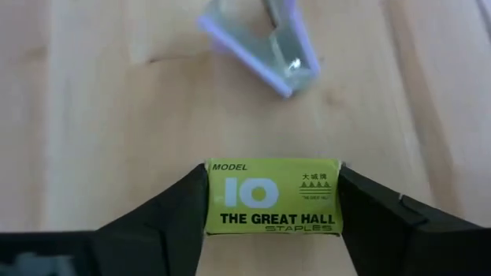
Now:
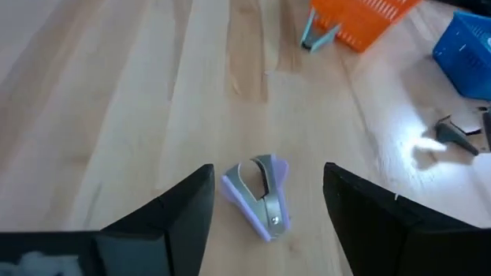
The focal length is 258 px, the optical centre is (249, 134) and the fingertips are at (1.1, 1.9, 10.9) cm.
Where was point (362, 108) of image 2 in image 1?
out of view
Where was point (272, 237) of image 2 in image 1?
[295, 89]
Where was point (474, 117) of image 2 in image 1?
out of view
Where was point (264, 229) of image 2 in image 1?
[279, 79]
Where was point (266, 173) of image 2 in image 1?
out of view
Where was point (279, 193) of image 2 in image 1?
[295, 23]
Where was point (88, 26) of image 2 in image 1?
out of view
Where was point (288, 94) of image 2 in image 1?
out of view
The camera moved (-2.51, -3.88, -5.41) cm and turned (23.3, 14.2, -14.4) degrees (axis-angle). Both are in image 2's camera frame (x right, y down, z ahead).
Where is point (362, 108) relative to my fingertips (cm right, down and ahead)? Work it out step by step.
Same point in image 1: out of view, so can't triangulate
Depth ~ 27.4 cm
Right of the camera = (x - centre x) * depth / focal length = (362 - 249) * 27.4 / 258 = 12.0 cm
Down from the camera = (y - centre y) * depth / focal length = (108 - 134) * 27.4 / 258 = -2.8 cm
Offset = (right, down, depth) - fingertips = (12.0, -2.8, 27.4) - (1.1, 1.9, 10.9) = (10.9, -4.7, 16.5) cm
If I closed now, would that point be between the fingertips? no
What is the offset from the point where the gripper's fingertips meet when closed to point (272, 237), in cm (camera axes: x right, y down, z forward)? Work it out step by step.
Same point in image 1: (295, 89)
Lens distortion: small
With the camera's turn undone = (295, 89) rotated by (-23.3, -14.2, 14.4) degrees = (227, 200)
Parallax in x = 227 - 272 = -45 px
Pixels from centre = 227 - 249 = -22 px
Depth = (focal length * move right - pixels from centre * move ahead) / parallax = (258 * (-2.51) - (-22) * (-5.41)) / (-45) = (-647.58 - 119.02) / (-45) = -766.6 / (-45) = 17.0 cm
Right of the camera = (x - centre x) * depth / focal length = (272 - 249) * 17.0 / 258 = 1.5 cm
Down from the camera = (y - centre y) * depth / focal length = (237 - 134) * 17.0 / 258 = 6.8 cm
Offset = (right, down, depth) - fingertips = (1.5, 6.8, 17.0) - (1.1, 1.9, 10.9) = (0.4, 4.9, 6.1) cm
If I closed now, would that point be between the fingertips? no
